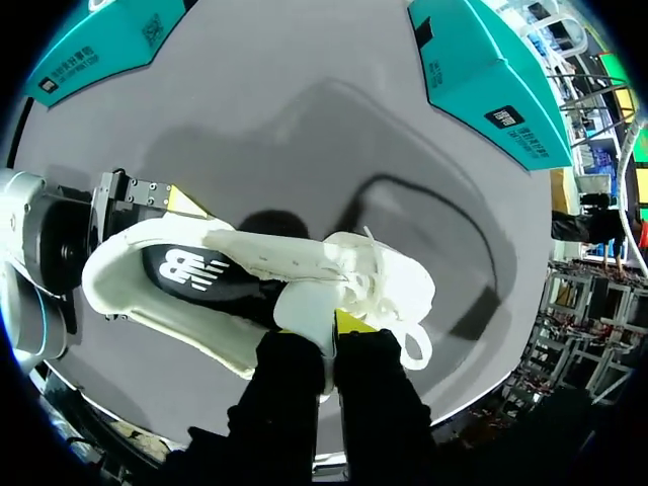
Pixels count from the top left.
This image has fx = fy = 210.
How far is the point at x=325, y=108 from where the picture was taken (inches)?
roughly 8.2 inches
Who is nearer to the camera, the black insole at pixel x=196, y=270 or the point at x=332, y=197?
the black insole at pixel x=196, y=270
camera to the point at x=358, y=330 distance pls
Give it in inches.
roughly 3.8 inches
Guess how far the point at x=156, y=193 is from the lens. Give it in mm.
roughly 130 millimetres
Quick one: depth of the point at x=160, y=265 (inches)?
roughly 5.3 inches
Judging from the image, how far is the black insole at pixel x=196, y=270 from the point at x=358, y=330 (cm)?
roughly 12.8 centimetres
